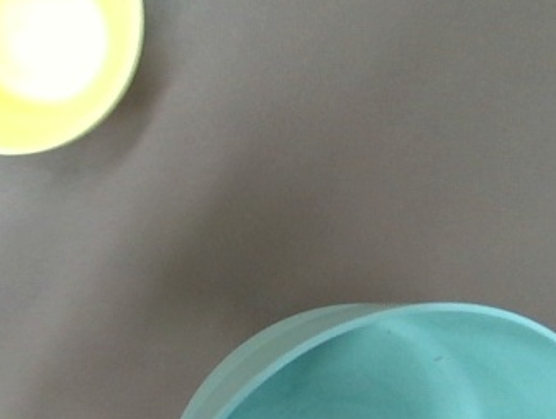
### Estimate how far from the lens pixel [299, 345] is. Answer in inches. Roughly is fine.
Estimated at 6in.

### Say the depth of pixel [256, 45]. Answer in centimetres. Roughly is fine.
It's roughly 27cm from the lens.

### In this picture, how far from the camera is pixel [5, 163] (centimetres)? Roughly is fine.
25cm or so.

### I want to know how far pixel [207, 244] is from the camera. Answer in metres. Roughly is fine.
I'd estimate 0.28m.

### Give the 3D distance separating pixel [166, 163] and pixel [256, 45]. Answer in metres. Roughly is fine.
About 0.06m, straight-line.

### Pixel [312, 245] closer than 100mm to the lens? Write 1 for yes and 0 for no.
0

